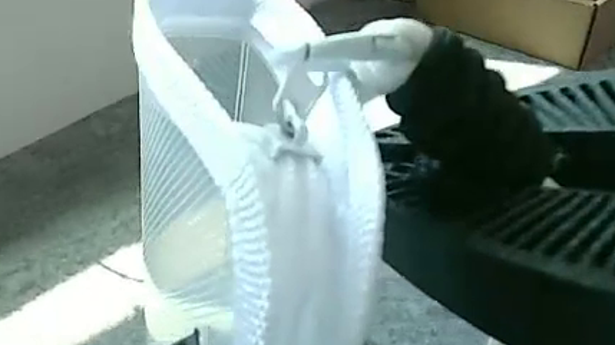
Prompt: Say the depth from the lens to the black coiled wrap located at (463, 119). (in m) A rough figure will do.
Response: 0.11

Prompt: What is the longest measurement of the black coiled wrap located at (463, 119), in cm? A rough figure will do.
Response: 3

